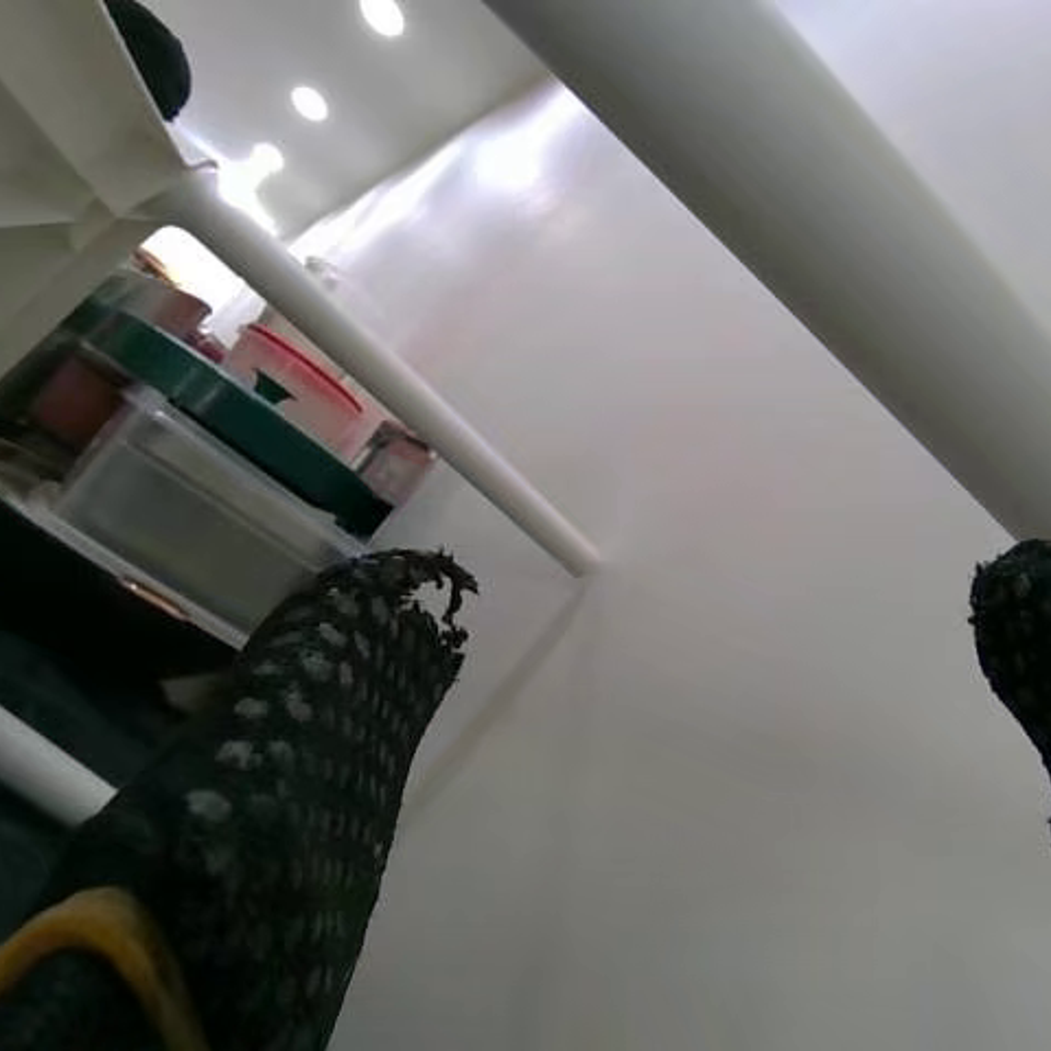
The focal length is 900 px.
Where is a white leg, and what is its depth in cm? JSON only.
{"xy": [248, 250], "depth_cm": 49.1}
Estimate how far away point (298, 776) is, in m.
0.065
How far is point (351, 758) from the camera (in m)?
0.072
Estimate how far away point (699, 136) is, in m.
0.147
